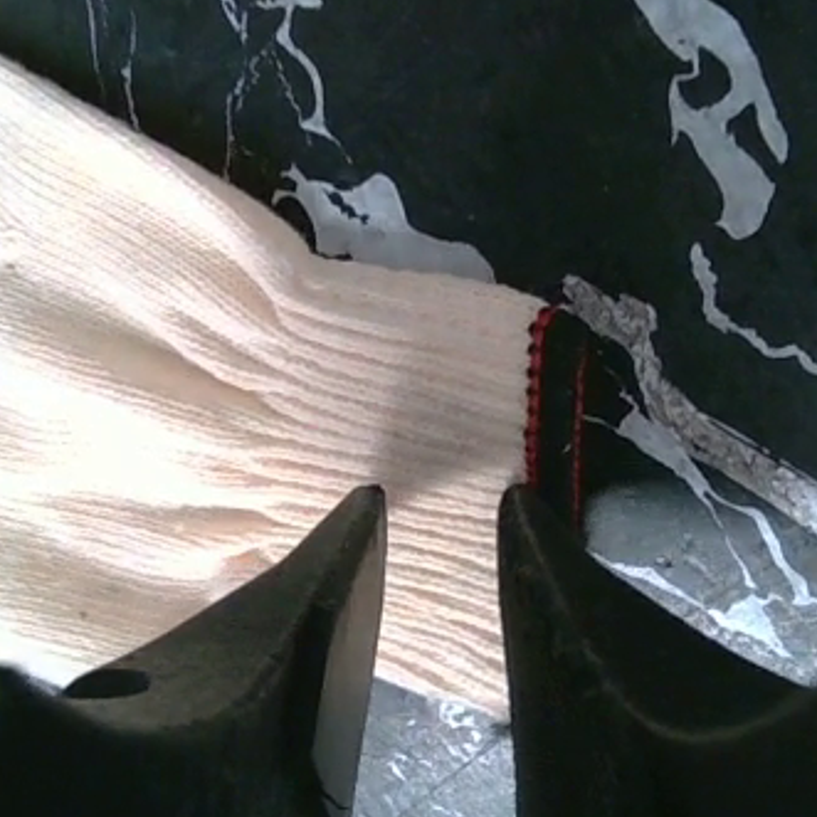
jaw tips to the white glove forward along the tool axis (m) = 0.025
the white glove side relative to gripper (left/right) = left
